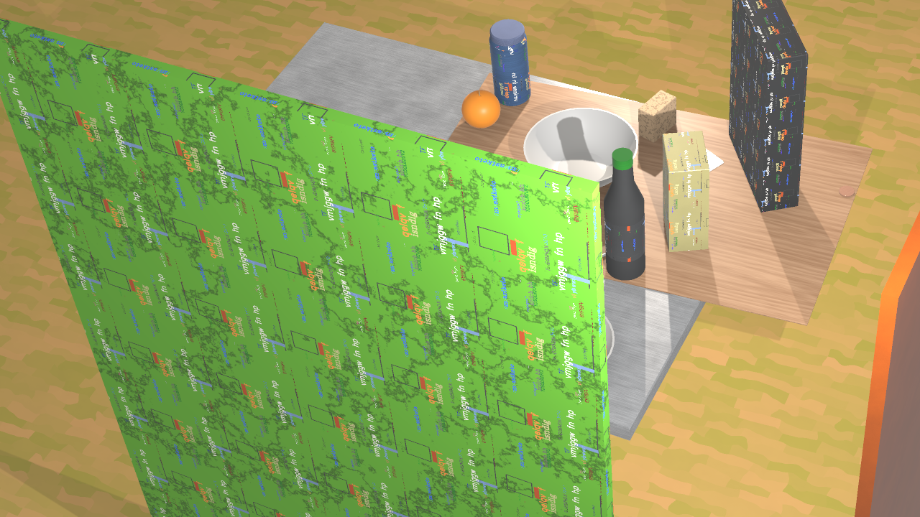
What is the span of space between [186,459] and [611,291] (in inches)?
31.17

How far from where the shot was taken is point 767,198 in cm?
270.9

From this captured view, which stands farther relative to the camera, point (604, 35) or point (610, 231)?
point (604, 35)

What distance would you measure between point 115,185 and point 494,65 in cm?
74.4

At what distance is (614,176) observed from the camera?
8.302 ft

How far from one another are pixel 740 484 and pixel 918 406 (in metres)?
0.862

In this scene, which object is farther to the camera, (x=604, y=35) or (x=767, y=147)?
(x=604, y=35)

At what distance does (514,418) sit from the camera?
93.60 inches

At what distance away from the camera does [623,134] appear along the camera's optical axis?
9.287ft

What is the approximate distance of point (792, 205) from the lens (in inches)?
107.44

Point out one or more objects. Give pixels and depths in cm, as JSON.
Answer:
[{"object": "jar", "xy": [509, 62], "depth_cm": 288.8}, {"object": "coin", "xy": [847, 191], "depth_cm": 274.3}]

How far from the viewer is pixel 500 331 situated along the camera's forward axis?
225.8cm

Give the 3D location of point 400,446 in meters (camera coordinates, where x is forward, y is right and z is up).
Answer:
(2.566, -0.087, -0.277)

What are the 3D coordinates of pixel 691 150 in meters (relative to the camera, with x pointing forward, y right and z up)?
(2.597, 0.344, 0.161)

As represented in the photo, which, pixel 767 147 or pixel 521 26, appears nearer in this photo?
pixel 767 147

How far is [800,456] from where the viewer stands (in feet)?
10.903

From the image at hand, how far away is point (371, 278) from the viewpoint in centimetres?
231.2

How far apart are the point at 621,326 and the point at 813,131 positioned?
1.536 metres
